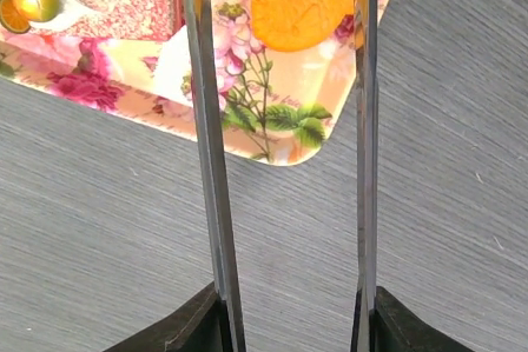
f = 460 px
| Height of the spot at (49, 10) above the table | 5.1 cm |
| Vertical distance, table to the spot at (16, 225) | 0.0 cm |
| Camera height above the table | 22.6 cm |
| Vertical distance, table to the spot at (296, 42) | 2.2 cm |
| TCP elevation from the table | 10.6 cm |
